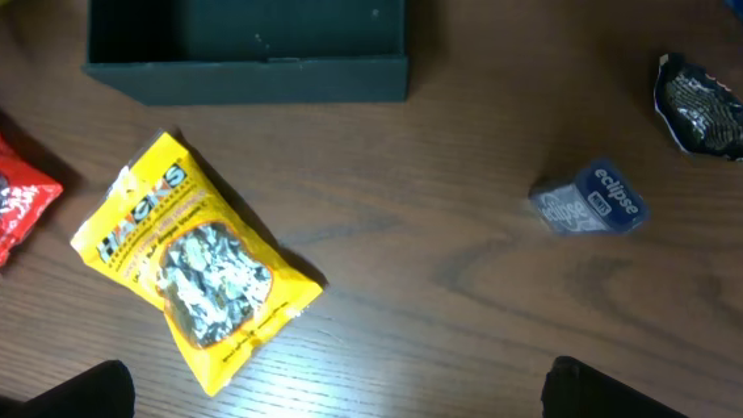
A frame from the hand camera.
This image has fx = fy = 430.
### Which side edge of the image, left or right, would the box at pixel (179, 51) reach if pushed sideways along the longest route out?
right

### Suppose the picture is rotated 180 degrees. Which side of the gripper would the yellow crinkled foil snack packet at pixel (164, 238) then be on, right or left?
right

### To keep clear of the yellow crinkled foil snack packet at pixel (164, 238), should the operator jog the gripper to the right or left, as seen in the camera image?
right

